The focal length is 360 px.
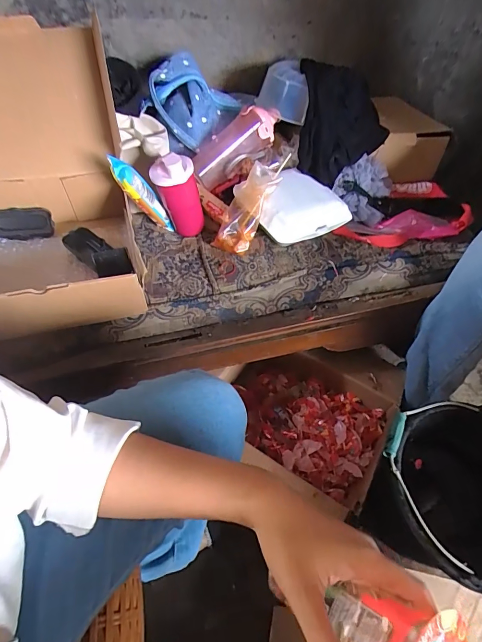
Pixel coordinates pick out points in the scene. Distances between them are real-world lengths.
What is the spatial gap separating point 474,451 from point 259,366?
47.0 centimetres

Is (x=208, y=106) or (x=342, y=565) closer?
(x=342, y=565)

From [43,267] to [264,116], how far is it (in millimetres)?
524

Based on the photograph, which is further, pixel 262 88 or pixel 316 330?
pixel 262 88

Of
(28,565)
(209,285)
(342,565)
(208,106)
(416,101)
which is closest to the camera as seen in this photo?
(342,565)

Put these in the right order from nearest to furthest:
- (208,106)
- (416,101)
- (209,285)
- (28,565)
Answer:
(28,565), (209,285), (208,106), (416,101)

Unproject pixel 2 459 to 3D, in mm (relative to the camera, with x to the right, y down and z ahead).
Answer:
(-163, 95, 249)

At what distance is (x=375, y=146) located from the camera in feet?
2.421

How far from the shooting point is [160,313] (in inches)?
23.85

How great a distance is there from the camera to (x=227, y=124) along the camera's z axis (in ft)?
2.601

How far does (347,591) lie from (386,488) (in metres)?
0.423

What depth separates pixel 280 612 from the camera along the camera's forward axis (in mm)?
584

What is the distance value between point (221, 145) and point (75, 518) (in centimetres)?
72.3

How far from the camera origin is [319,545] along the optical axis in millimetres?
239

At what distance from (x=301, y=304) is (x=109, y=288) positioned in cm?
33.6

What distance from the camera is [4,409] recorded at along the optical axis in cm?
25.6

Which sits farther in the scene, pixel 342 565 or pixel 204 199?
pixel 204 199

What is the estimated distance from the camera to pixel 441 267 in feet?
2.339

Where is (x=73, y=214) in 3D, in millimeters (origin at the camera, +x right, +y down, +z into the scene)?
(-319, -203, 693)

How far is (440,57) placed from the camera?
0.994 metres

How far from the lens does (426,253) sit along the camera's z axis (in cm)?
69.7

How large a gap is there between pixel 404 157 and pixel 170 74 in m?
0.512

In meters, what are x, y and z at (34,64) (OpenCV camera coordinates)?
(-0.367, -0.457, 0.648)
